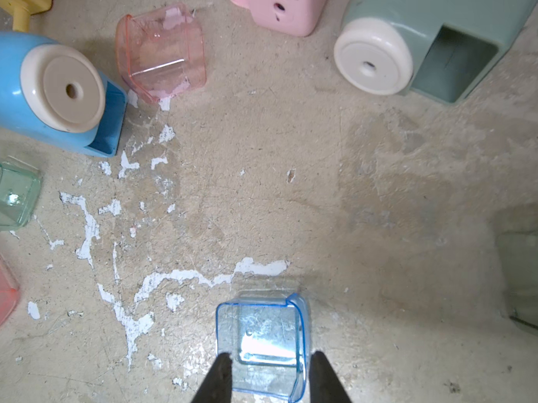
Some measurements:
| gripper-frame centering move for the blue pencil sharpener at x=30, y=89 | 14 cm left, then 8 cm up. |
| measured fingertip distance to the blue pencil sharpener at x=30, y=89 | 19 cm. |
